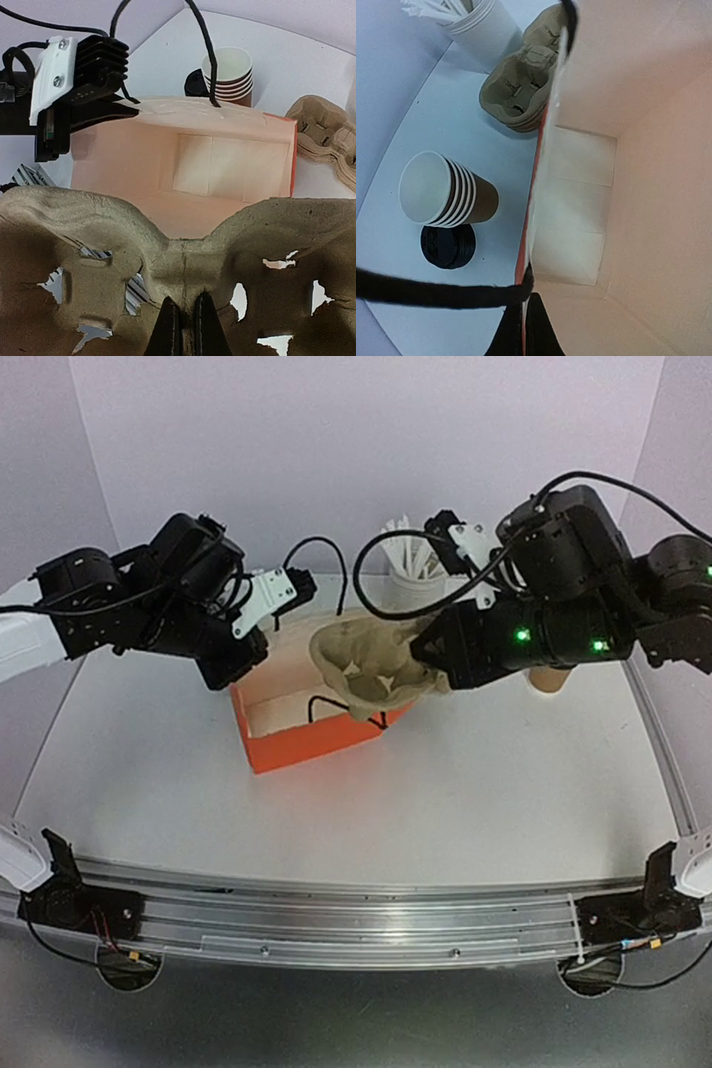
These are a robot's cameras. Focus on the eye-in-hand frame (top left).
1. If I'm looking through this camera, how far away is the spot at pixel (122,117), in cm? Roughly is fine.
24 cm
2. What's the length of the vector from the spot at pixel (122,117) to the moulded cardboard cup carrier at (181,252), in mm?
178 mm
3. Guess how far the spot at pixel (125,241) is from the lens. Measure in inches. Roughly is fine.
4 in
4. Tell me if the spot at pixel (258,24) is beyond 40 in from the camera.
No
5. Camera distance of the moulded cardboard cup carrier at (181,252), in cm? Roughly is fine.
9 cm
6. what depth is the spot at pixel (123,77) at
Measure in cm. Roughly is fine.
14 cm
